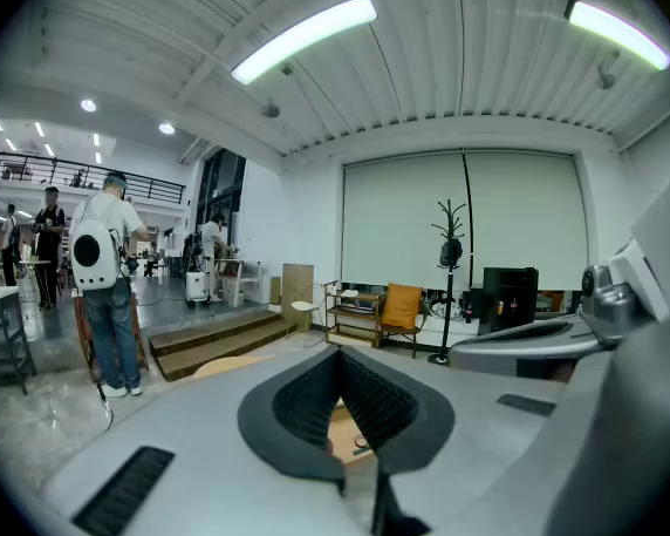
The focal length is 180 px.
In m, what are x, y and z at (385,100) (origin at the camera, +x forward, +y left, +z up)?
(1.531, -0.592, 1.965)

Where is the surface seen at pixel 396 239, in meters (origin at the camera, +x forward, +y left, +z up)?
(2.287, -0.831, 0.377)

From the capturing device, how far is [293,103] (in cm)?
159.9

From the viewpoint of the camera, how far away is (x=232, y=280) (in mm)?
2700

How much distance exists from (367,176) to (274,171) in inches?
66.98

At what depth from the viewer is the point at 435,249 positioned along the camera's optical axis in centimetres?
205.3

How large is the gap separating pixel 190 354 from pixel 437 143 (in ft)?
12.471

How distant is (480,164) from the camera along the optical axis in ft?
5.579

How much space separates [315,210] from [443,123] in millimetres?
2166

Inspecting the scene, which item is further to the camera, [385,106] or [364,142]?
[364,142]

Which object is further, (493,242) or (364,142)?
(364,142)

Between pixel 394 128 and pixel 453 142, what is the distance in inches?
32.13

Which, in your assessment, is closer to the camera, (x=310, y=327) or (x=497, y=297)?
(x=497, y=297)

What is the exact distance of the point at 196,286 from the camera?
2.347 metres

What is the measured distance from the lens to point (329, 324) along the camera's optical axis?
2.537 meters

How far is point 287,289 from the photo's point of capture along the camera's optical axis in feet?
9.399

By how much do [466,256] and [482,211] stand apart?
60.9 centimetres

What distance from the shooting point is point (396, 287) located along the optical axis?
6.725ft

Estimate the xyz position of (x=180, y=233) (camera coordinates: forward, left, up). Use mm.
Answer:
(5100, 5503, 1146)

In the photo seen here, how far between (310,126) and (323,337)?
300.6 centimetres

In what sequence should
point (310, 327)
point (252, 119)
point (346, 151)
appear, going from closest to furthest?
point (252, 119), point (346, 151), point (310, 327)

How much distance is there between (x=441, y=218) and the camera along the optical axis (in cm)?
200.5

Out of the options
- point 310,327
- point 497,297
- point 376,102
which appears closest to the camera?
point 497,297
